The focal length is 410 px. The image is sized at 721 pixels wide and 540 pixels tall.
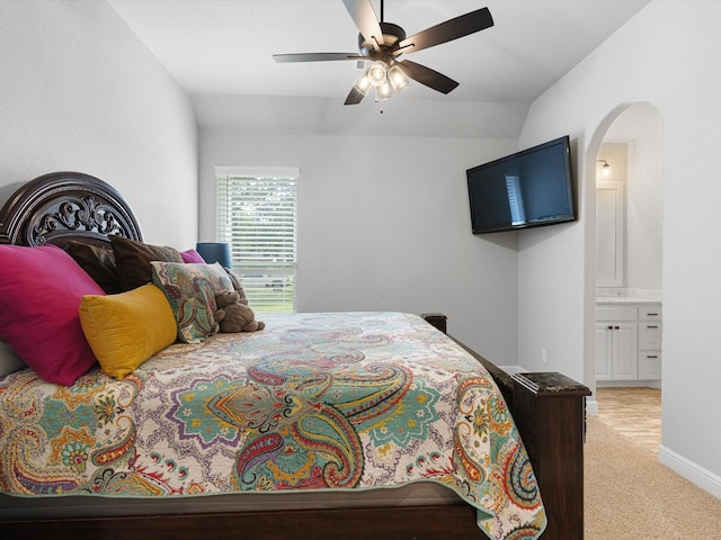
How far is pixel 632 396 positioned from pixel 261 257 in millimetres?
3918

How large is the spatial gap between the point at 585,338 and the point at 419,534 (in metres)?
2.57

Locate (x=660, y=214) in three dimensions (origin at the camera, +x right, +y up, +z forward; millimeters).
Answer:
(3207, 596, 4387)

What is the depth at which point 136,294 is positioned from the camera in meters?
1.69

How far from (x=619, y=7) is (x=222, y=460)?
340 centimetres

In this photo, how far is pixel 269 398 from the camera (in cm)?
138

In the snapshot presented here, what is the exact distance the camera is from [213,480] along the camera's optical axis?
1335 mm

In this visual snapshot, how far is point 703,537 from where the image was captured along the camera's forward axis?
1829mm

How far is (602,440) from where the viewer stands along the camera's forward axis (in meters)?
2.86

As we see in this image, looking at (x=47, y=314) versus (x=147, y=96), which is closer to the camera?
(x=47, y=314)

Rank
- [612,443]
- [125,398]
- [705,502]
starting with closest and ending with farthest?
1. [125,398]
2. [705,502]
3. [612,443]

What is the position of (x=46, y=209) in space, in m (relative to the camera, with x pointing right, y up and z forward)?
(-1.44, 0.28, 1.88)

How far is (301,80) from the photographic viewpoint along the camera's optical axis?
12.2 feet

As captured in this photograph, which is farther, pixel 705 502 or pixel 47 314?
pixel 705 502

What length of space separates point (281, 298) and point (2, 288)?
308 cm

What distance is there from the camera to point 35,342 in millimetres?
1401

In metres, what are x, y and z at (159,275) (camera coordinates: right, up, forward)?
(-0.92, -0.02, 1.89)

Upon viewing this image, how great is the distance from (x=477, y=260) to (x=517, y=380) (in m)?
3.19

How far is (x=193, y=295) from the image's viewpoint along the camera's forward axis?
6.47 ft

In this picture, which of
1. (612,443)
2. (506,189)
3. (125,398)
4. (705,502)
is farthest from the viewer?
(506,189)

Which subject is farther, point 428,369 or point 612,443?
point 612,443

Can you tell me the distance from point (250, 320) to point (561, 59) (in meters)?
3.18

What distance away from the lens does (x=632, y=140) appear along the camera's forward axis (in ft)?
15.3
